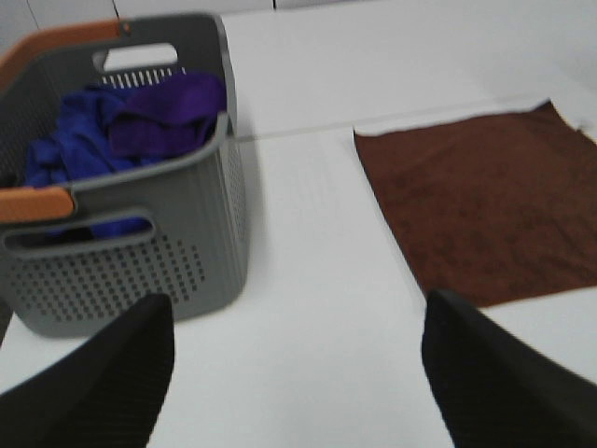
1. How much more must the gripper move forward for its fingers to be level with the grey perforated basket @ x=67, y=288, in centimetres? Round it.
about 26cm
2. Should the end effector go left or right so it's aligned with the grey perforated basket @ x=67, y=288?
left
